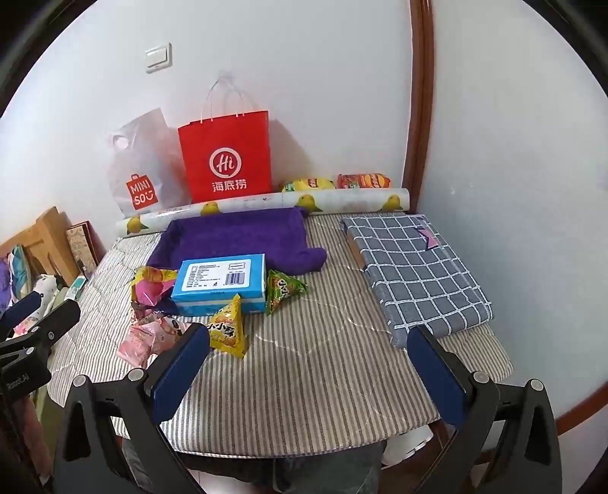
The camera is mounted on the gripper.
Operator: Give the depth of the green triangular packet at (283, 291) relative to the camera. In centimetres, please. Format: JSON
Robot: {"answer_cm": 36.9}
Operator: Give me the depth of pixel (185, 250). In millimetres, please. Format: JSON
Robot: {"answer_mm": 499}
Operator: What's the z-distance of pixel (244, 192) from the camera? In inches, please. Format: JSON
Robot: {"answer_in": 23.5}
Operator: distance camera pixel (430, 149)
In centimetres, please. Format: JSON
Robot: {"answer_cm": 62.8}
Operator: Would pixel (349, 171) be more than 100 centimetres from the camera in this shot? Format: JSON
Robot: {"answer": false}
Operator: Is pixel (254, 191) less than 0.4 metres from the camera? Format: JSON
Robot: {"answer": false}
